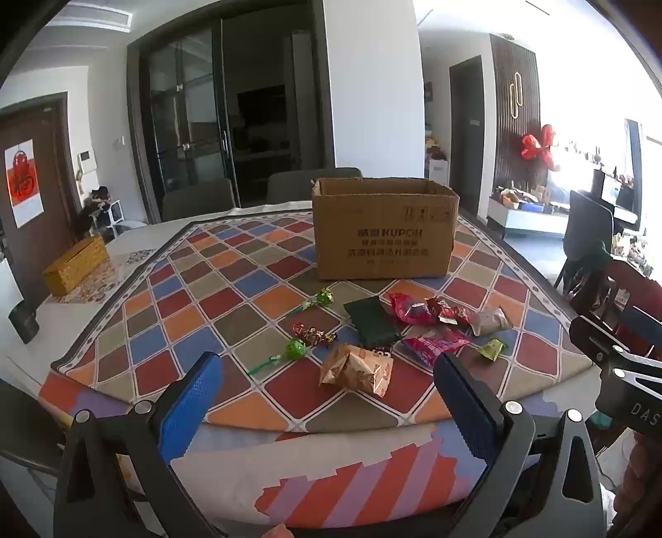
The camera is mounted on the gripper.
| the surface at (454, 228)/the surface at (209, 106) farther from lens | the surface at (209, 106) |
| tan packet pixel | (358, 371) |
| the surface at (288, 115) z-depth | 154 cm |
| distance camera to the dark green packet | 32 cm |
